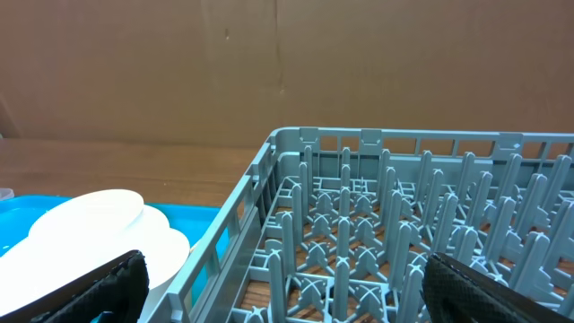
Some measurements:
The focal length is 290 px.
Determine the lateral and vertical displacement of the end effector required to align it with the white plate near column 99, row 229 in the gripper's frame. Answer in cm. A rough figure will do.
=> Move the gripper 22 cm left and 14 cm down.
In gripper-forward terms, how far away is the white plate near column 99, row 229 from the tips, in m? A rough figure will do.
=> Approximately 0.20 m.
